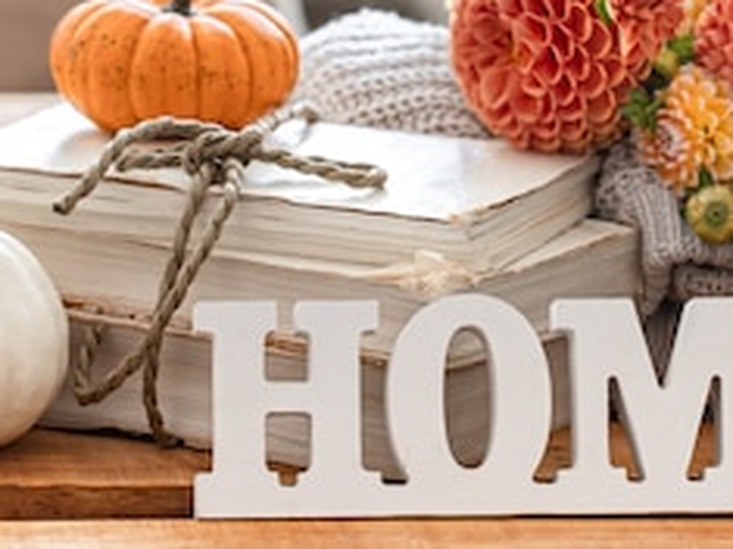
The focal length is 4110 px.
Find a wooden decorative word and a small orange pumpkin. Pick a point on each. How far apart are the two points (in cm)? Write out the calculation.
Wooden decorative word: at (587, 382), depth: about 117.4 cm
Small orange pumpkin: at (173, 51), depth: about 129.4 cm
Gap in the image plane: about 15.8 cm
Depth gap = 129.4 - 117.4 = 12.0 cm
Distance = sqrt(gap in the image plane^2 + depth gap^2) = sqrt(15.8^2 + 12.0^2) = 19.8 cm
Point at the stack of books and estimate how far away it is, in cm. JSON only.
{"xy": [300, 260], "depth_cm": 121.0}
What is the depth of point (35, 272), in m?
1.213
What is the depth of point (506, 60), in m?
1.298
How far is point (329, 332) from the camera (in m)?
1.162
